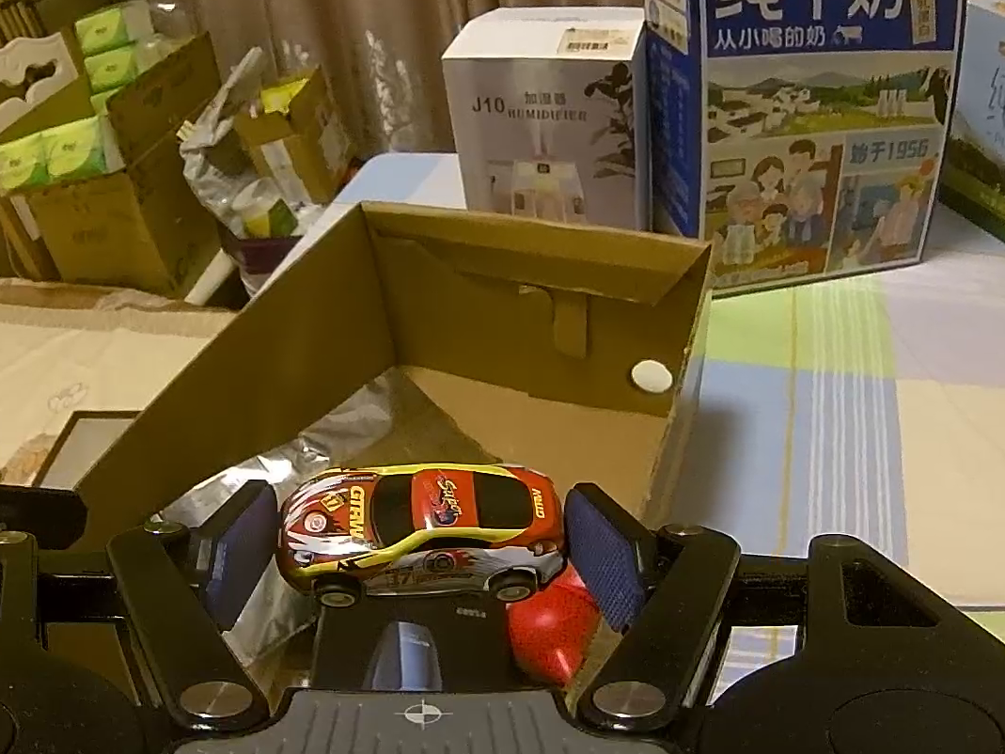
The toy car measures 2.5 cm across.
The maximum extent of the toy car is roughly 5.4 cm.
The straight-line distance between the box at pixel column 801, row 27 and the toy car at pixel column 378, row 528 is 40.2 cm.
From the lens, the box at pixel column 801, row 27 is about 36.0 cm away.
